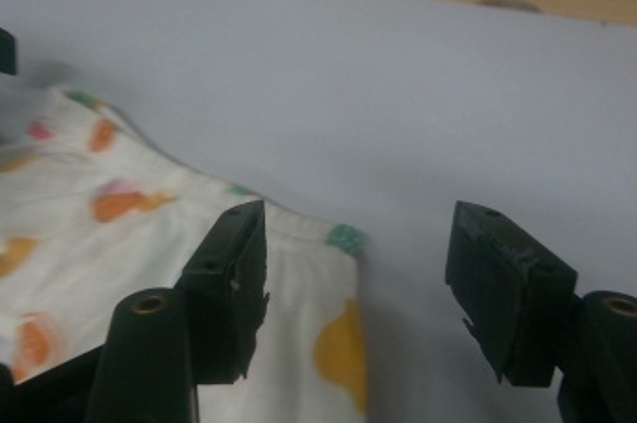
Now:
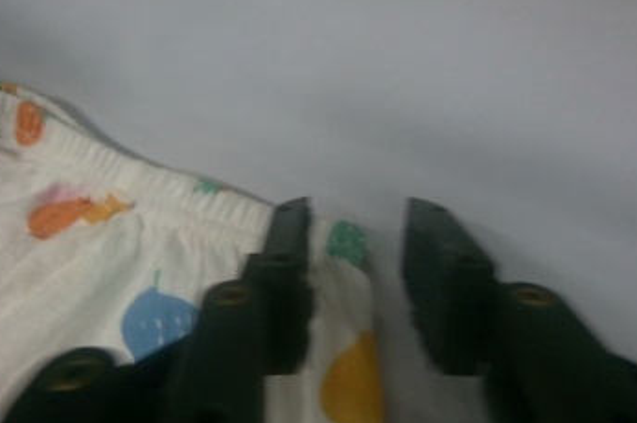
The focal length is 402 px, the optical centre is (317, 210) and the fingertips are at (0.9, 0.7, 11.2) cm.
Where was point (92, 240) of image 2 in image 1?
[143, 224]
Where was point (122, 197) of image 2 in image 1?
[169, 193]
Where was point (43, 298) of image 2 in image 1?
[104, 269]
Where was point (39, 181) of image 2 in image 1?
[102, 178]
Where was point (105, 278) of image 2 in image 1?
[154, 255]
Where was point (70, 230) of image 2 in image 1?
[125, 216]
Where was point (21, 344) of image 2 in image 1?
[88, 305]
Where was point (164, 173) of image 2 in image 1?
[204, 178]
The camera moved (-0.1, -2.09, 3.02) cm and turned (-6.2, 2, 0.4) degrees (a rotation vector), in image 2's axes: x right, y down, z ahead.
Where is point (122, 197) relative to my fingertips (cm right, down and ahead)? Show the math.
Same point in image 1: (169, 193)
Lens distortion: small
Without the rotation = (169, 193) rotated by (6.2, -2, -0.4) degrees = (151, 150)
Shift in y = 150 - 197 = -47 px
Pixels from centre = 150 - 210 = -60 px
Depth = (focal length × move down - pixels from centre × move ahead) / shift = (402 × (-2.09) - (-60) × 3.02) / (-47) = (-840.18 - (-181.2)) / (-47) = -658.98 / (-47) = 14.0 cm
Right of the camera = (x - centre x) × depth / focal length = (122 - 317) × 14.0 / 402 = -6.8 cm
Down from the camera = (y - centre y) × depth / focal length = (197 - 210) × 14.0 / 402 = -0.5 cm
Offset = (right, down, depth) - fingertips = (-6.8, -0.5, 14.0) - (0.9, 0.7, 11.2) = (-7.7, -1.2, 2.8) cm
Would the fingertips close on that exact spot? no
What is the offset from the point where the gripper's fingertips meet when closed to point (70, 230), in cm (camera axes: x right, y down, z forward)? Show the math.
Same point in image 1: (125, 216)
Lens distortion: small
Without the rotation = (125, 216) rotated by (6.2, -2, -0.4) degrees = (107, 174)
Shift in y = 174 - 230 = -56 px
Pixels from centre = 174 - 210 = -36 px
Depth = (focal length × move down - pixels from centre × move ahead) / shift = (402 × (-2.09) - (-36) × 3.02) / (-56) = (-840.18 - (-108.72)) / (-56) = -731.46 / (-56) = 13.1 cm
Right of the camera = (x - centre x) × depth / focal length = (70 - 317) × 13.1 / 402 = -8.0 cm
Down from the camera = (y - centre y) × depth / focal length = (230 - 210) × 13.1 / 402 = 0.7 cm
Offset = (right, down, depth) - fingertips = (-8.0, 0.7, 13.1) - (0.9, 0.7, 11.2) = (-8.9, 0.0, 1.9) cm
Would the fingertips close on that exact spot? no
